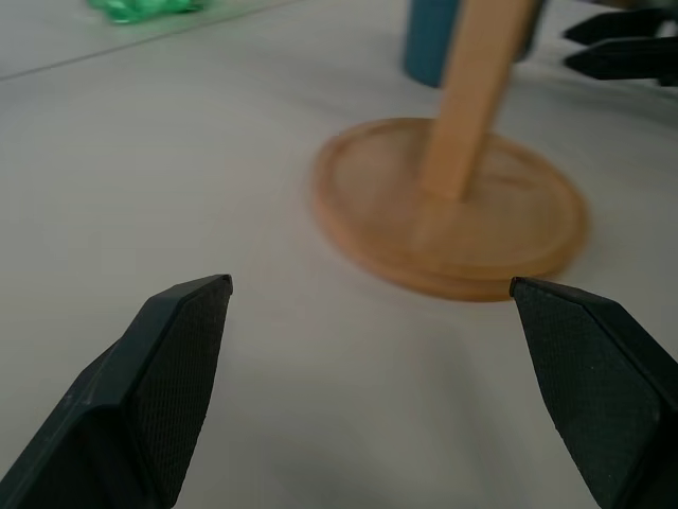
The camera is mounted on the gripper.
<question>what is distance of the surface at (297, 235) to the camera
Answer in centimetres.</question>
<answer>17.9 centimetres</answer>
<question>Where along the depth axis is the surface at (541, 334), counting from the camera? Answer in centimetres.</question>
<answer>8.8 centimetres</answer>
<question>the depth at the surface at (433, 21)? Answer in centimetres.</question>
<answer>28.1 centimetres</answer>
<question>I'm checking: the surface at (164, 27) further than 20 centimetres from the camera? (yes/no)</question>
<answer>yes</answer>
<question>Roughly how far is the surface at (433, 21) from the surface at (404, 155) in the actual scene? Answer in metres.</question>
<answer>0.131 metres</answer>
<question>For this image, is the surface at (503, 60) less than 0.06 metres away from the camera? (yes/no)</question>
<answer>no</answer>
